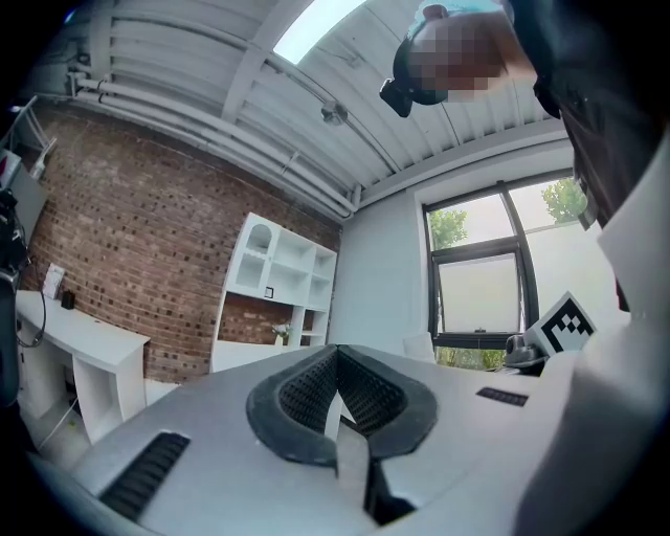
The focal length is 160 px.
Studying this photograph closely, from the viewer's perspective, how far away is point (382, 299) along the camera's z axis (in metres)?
1.567

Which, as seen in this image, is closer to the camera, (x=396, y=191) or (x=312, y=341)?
(x=312, y=341)

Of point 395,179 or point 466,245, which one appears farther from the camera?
point 395,179

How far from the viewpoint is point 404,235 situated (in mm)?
1596

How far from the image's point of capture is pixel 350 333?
1719 millimetres

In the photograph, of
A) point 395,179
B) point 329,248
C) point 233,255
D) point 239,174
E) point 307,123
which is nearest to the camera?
point 233,255

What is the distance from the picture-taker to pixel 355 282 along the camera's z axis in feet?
6.211

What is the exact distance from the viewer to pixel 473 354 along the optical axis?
1059 mm

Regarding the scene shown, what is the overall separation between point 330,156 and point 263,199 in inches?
36.52

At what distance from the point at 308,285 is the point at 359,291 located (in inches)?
25.04

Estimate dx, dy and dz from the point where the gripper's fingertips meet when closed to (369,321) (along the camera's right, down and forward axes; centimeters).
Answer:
(34.0, 53.8, 148.7)

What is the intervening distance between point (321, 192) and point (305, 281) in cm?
107.8

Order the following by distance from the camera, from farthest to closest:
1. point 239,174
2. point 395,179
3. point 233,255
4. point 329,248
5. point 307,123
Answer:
point 329,248, point 395,179, point 239,174, point 307,123, point 233,255

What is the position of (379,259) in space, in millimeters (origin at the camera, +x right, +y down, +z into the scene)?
(489, -78, 1741)

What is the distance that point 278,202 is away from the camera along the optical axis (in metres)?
1.725

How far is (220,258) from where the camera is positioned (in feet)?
4.055

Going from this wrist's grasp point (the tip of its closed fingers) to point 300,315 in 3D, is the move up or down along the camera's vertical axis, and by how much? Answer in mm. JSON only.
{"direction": "down", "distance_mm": 415}

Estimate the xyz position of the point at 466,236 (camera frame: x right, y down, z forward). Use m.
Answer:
(1.380, -0.318, 1.382)

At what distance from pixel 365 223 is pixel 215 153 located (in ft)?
6.504

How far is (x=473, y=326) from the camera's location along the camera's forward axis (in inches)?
46.08

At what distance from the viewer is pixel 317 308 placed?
5.025ft

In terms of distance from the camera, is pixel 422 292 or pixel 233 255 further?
pixel 422 292

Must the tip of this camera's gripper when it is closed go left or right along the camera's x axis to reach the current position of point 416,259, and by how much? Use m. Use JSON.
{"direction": "right", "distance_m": 0.751}

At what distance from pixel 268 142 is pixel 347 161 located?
93.4cm

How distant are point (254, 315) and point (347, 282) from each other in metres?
1.135

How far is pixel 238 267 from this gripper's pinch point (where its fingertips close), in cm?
120.6

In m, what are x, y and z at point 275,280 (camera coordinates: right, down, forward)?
(-0.596, 0.139, 1.504)
